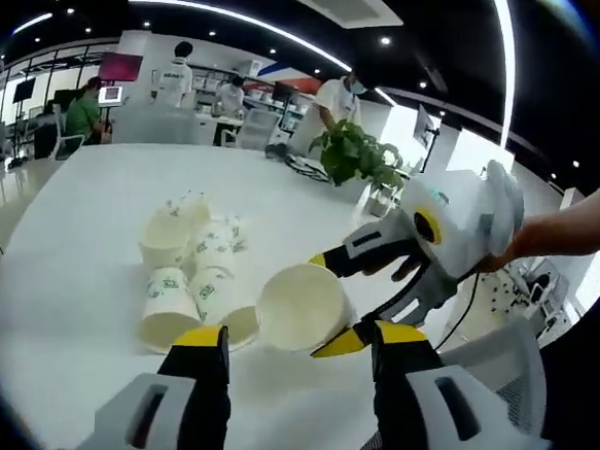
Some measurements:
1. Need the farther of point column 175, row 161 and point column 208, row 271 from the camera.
Point column 175, row 161 is the farther one.
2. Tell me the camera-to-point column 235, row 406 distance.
That's 6.1 inches.
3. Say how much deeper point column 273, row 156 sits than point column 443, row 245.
Around 39.0 inches, I think.
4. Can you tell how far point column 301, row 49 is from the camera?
Close to 161.5 inches.
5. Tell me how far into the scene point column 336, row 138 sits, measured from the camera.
30.1 inches.
